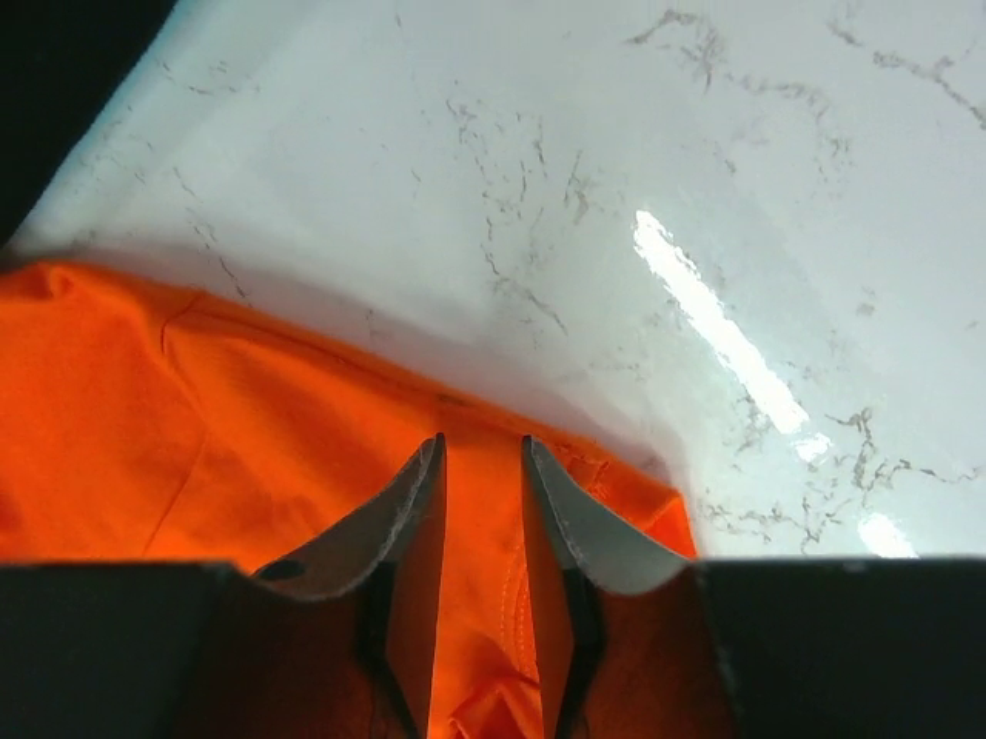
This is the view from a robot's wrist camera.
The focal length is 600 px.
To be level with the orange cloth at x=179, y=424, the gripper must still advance 1 inch.
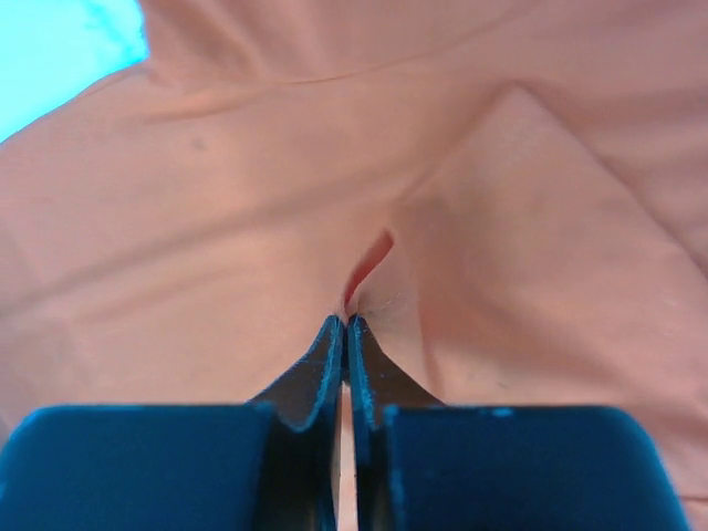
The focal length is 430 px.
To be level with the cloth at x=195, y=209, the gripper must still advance 3 inches.
